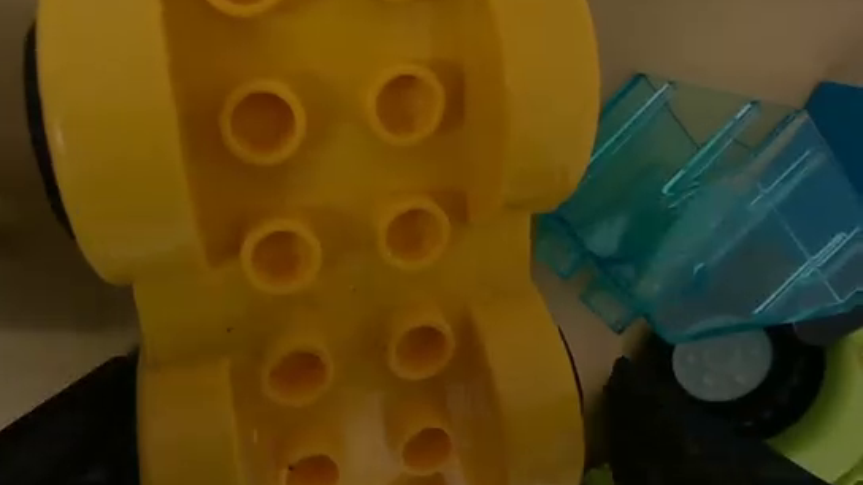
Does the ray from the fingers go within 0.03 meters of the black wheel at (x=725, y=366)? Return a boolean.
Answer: False
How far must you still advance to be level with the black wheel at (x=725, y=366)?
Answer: 0.006 meters
